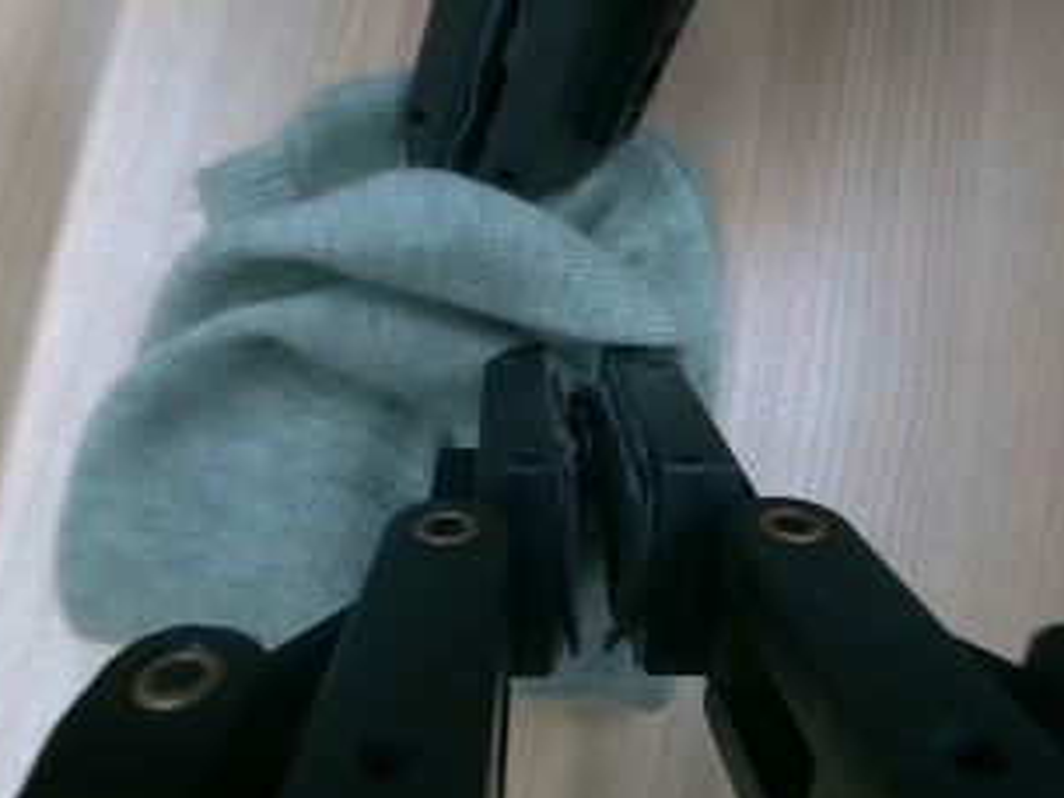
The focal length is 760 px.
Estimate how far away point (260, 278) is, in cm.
9.8
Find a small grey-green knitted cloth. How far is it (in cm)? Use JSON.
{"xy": [369, 271], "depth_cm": 9.0}
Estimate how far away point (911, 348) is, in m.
0.125
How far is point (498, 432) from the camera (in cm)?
8.3
